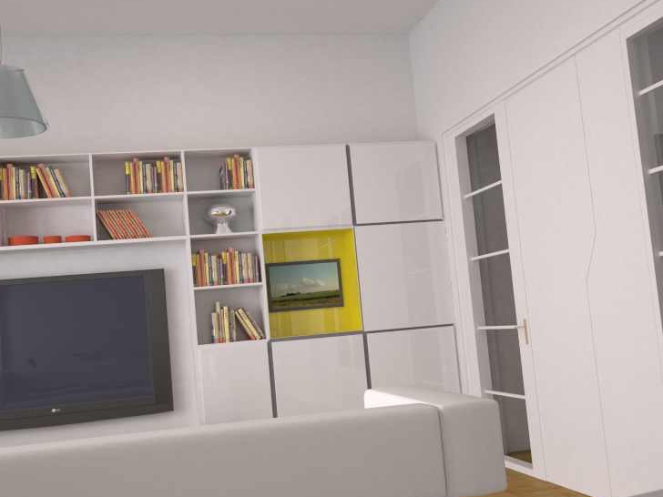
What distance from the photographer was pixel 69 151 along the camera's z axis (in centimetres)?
619

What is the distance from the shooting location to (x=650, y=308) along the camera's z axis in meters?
3.97

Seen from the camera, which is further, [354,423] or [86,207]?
[86,207]

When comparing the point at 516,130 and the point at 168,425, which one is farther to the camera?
the point at 168,425

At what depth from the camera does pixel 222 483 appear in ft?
6.94

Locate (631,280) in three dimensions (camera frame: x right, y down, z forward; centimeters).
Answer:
(151, 16, 411)

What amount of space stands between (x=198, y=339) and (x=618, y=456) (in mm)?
3177

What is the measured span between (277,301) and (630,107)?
321cm

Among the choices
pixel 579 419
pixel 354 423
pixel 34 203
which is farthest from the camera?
pixel 34 203

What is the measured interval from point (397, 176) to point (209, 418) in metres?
2.35

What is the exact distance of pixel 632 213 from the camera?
4064 millimetres

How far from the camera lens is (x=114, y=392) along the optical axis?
233 inches

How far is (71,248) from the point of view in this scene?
587 cm

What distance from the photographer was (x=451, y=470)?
7.45ft

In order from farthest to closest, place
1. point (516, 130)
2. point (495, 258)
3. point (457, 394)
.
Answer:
point (495, 258)
point (516, 130)
point (457, 394)

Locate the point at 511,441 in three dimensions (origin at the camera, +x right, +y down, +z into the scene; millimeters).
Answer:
(1375, 1474, 6216)

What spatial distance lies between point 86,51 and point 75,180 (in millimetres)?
1056

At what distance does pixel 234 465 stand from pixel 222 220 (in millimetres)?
4104

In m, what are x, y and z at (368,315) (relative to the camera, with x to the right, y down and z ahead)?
(0.28, 0.51, 6.21)

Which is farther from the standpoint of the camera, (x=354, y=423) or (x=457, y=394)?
(x=457, y=394)

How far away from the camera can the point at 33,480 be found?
2.01 m

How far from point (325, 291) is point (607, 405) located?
262 centimetres

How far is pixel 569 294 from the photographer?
4.69 metres
